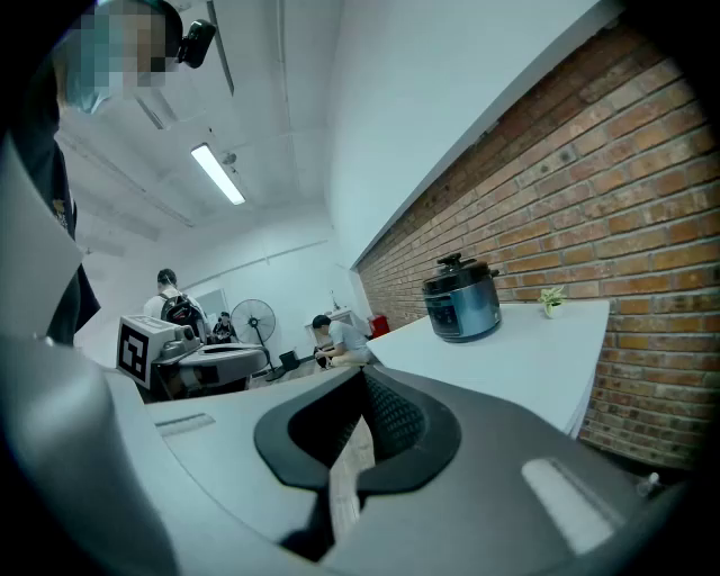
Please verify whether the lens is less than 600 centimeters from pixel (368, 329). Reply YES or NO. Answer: YES
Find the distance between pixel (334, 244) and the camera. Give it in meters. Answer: Approximately 3.296 meters.
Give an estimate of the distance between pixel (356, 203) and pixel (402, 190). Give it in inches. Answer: Roughly 36.0 inches in a straight line.
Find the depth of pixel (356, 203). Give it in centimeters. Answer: Somewhere near 171.9 centimeters.
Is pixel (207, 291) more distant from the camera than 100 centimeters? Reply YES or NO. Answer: YES
